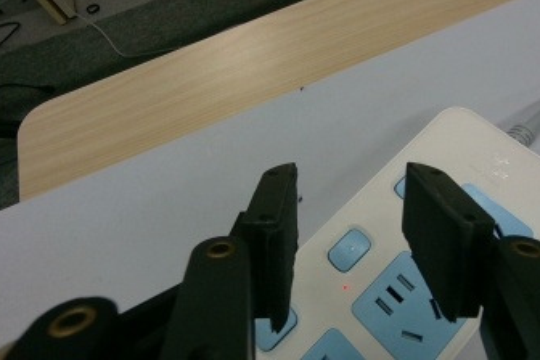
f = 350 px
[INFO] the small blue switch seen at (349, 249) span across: 1.2 centimeters
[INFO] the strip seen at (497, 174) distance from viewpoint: 15.5 centimeters
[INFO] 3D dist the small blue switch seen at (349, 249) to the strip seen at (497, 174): 7.4 centimeters
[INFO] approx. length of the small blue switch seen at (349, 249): 1.9 centimeters
